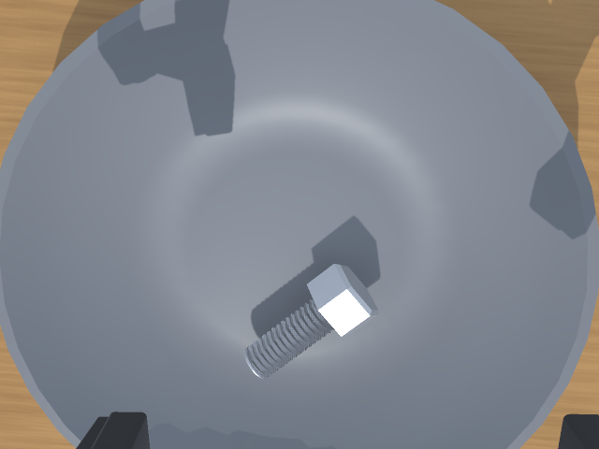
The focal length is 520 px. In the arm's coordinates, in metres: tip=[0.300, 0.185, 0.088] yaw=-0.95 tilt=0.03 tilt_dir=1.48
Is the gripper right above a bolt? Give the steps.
Bolt: at (311, 323)
Spot straight below the gripper: (341, 329)
Gap right in the picture ~ -0.008 m
Gap up in the picture ~ -0.001 m
Picture right, in the arm's axes = (cos(yaw), sin(yaw)) = (cos(-0.95), sin(-0.95)) = (0.582, -0.813)
Picture up, in the arm's axes = (-sin(yaw), cos(yaw)) = (0.813, 0.582)
Move = gap right * picture right + gap up * picture up = -0.008 * (0.582, -0.813) + (-0.001) * (0.813, 0.582) = (-0.005, 0.006) m
Target = tip + move = (0.300, 0.185) + (-0.005, 0.006) = (0.295, 0.191) m
Length of the move = sqrt((-0.005)**2 + 0.006**2) = 0.008 m
Lined up (within 0.02 m)? 0.008 < 0.02, so yes
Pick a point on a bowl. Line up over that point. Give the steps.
Bowl: at (274, 185)
Spot straight below the gripper: (341, 329)
Gap right in the picture ~ -0.020 m
Gap up in the picture ~ 0.039 m
Picture right, in the arm's axes = (cos(yaw), sin(yaw)) = (cos(-0.95), sin(-0.95)) = (0.582, -0.813)
Picture up, in the arm's axes = (-sin(yaw), cos(yaw)) = (0.813, 0.582)
Move = gap right * picture right + gap up * picture up = -0.020 * (0.582, -0.813) + 0.039 * (0.813, 0.582) = (0.020, 0.039) m
Target = tip + move = (0.300, 0.185) + (0.020, 0.039) = (0.320, 0.224) m
Length of the move = sqrt(0.020**2 + 0.039**2) = 0.044 m
Lined up already (within 0.02 m)? 0.044 >= 0.02, so no
